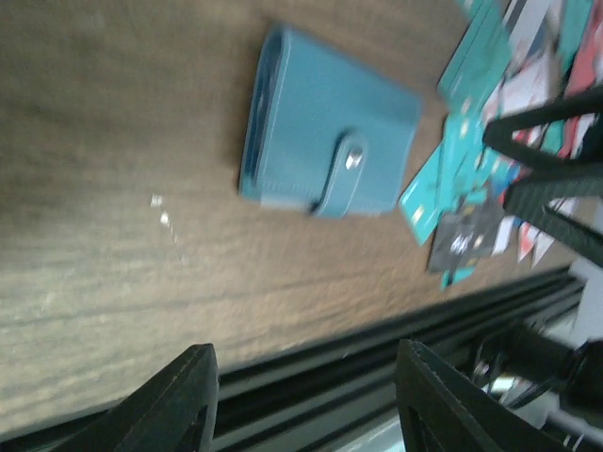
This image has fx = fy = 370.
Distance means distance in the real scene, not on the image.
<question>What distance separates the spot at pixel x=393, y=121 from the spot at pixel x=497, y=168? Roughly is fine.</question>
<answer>183 millimeters</answer>
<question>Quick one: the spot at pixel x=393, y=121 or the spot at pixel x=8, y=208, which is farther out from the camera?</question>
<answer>the spot at pixel x=393, y=121</answer>
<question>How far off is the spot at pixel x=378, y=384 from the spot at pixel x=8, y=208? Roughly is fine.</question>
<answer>273 millimeters</answer>
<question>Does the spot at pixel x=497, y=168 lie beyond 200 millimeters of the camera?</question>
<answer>yes</answer>
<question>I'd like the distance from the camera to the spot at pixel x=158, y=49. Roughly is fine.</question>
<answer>144 millimeters</answer>
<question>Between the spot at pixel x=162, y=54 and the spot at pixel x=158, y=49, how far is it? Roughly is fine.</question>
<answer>2 millimeters</answer>
